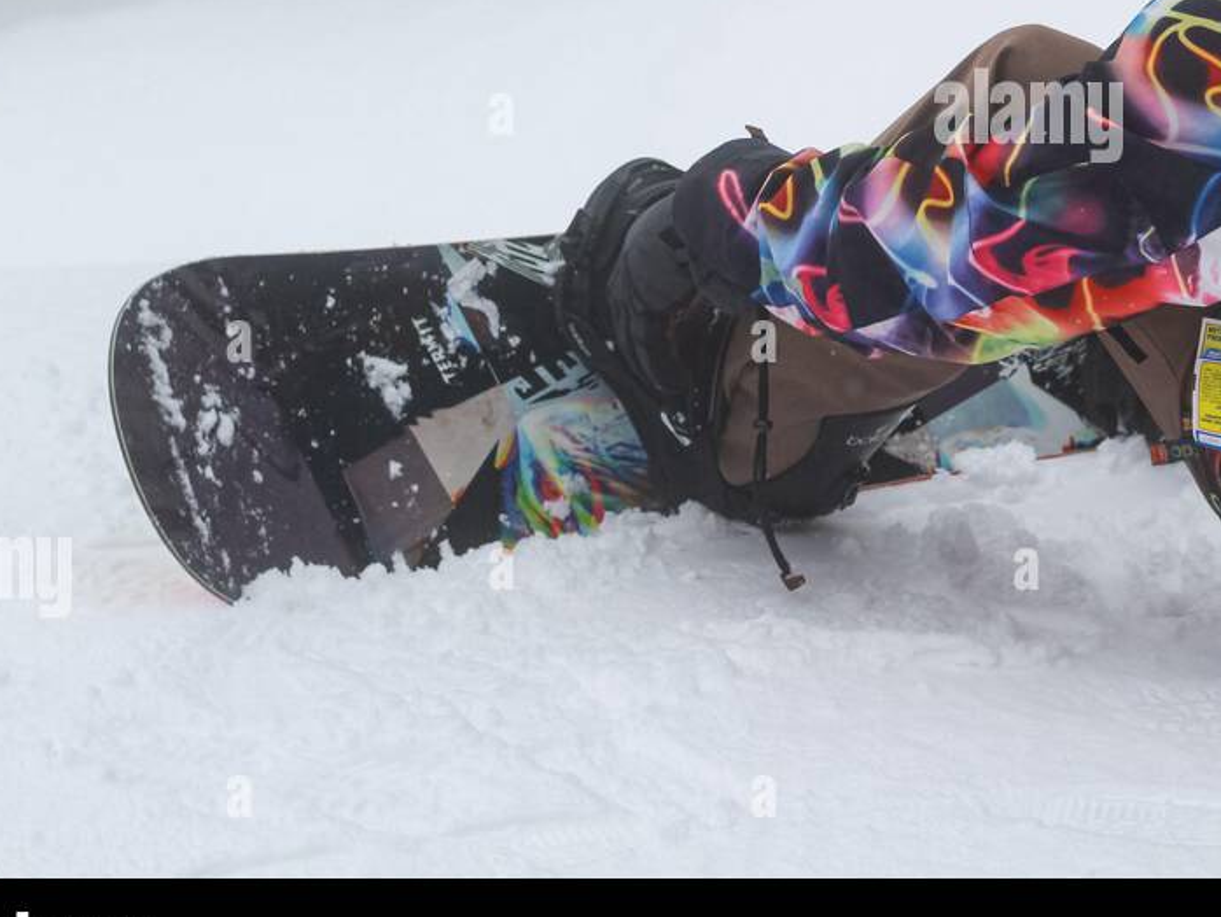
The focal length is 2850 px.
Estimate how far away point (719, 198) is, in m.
2.450
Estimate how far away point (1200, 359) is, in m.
2.288
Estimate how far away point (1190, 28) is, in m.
2.170
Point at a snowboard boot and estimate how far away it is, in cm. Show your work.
Location: (648, 328)
Edges: (606, 177), (697, 499)
Size in the image = √((697 − 606)² + (499 − 177)²) = 335 px
Real size ≈ 31.8 cm
Depth = focal length × real size / size in the image = 2850 × 31.8 / 335 = 270.5 cm
